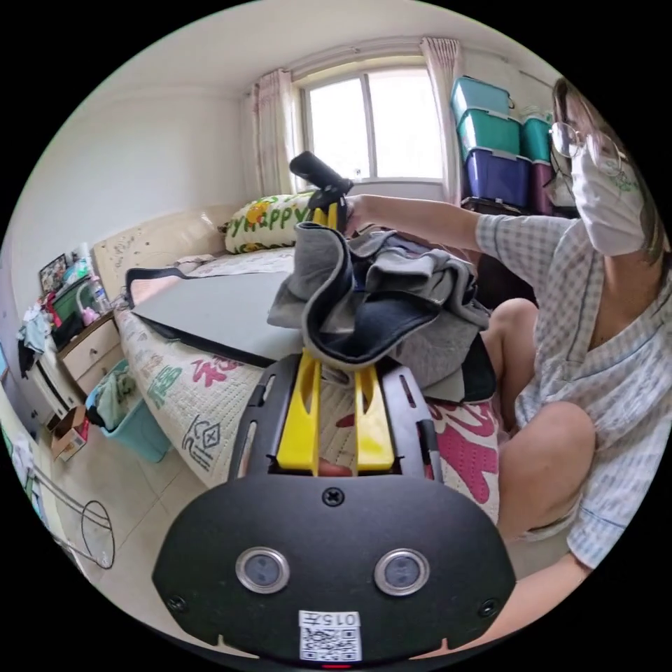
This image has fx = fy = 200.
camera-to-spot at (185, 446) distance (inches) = 7.8
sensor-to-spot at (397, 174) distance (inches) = 58.9
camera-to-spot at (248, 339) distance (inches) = 13.6
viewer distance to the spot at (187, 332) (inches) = 16.1
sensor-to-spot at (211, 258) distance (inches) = 58.7
